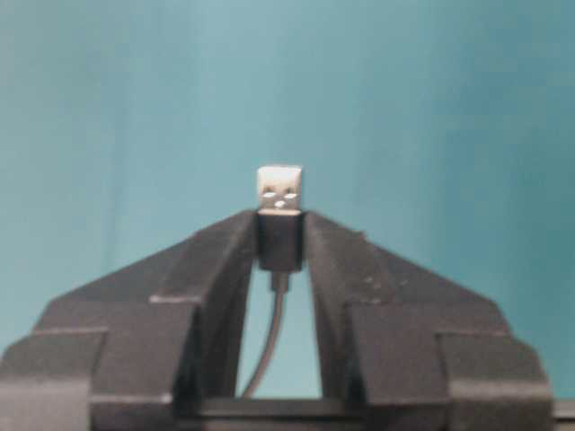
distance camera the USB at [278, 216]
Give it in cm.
15 centimetres or so.
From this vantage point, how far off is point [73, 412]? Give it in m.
Approximately 0.06 metres.
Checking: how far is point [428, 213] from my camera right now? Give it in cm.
It's about 31 centimetres away.
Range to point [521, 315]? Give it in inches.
Close to 14 inches.
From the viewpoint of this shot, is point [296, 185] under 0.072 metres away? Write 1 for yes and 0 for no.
0
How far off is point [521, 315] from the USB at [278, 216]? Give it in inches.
I'd say 10 inches.
